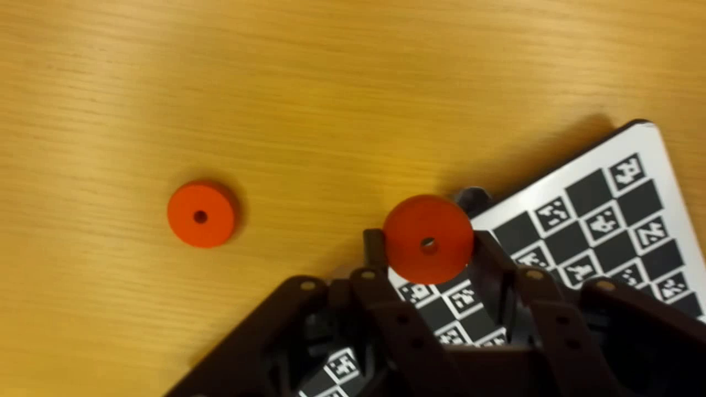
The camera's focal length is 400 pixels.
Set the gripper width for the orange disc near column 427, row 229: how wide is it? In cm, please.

3.4

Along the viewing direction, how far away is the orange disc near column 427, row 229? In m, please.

0.156

